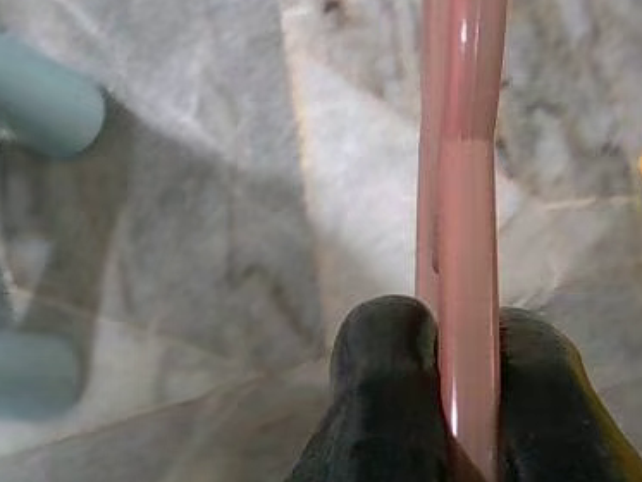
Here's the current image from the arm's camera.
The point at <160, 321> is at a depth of 72 centimeters.
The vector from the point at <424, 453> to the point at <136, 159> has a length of 74 centimeters.
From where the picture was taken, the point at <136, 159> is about 76 centimeters away.
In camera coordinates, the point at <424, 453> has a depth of 6 centimeters.
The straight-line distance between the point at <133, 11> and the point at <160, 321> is 34 centimeters.
